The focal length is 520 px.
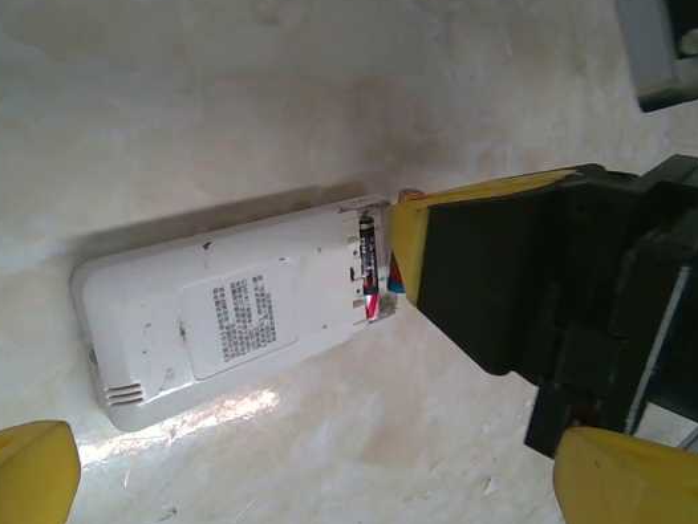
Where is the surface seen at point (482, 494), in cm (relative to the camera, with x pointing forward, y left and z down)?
(32.2, -8.1, 14.1)

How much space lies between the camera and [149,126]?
0.518ft

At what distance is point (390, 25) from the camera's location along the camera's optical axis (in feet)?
0.726

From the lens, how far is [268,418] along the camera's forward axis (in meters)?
0.205

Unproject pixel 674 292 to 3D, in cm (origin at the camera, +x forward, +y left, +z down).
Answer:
(10.9, -6.5, 0.6)

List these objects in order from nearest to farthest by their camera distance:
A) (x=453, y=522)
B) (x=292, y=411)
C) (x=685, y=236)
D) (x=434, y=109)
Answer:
(x=685, y=236), (x=292, y=411), (x=434, y=109), (x=453, y=522)

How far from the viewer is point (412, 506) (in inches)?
10.87

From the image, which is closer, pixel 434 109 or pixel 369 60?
pixel 369 60

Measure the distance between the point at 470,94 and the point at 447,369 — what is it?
14.1 centimetres

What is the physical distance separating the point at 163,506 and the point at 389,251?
128 mm

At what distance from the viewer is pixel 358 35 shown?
0.210 meters

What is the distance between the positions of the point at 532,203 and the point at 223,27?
4.48 inches

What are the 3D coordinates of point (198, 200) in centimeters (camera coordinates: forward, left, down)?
(17.3, 5.1, -2.1)

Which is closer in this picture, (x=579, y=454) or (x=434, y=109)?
(x=579, y=454)

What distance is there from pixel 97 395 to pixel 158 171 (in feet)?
0.238

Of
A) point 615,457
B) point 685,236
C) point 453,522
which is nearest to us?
point 615,457

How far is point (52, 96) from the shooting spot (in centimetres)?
13.9

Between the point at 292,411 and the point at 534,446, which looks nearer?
the point at 534,446

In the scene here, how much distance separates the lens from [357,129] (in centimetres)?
21.6

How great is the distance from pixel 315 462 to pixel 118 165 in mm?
147

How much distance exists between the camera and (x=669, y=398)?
0.138 metres

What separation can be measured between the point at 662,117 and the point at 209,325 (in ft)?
1.393

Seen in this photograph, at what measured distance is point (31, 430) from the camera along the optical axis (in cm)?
8.1
